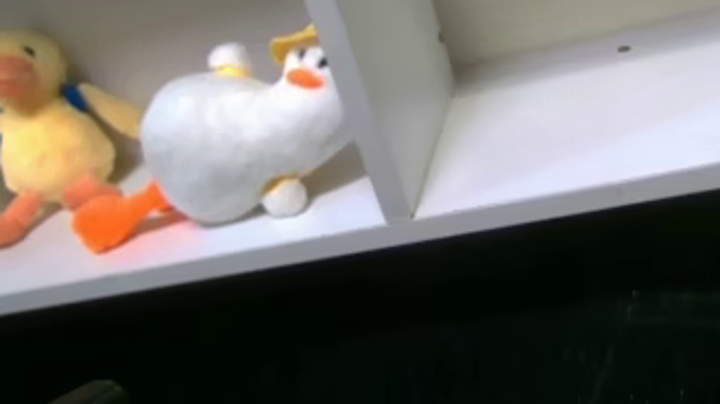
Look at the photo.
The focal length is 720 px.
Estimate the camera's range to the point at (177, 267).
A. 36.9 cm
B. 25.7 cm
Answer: A
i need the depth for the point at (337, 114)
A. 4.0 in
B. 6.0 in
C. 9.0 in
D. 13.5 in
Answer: D
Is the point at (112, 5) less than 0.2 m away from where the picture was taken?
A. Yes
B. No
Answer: B
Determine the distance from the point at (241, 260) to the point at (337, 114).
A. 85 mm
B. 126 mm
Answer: A
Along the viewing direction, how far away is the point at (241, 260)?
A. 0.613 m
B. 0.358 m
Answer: B
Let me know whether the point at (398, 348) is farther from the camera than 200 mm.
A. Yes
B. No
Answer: A
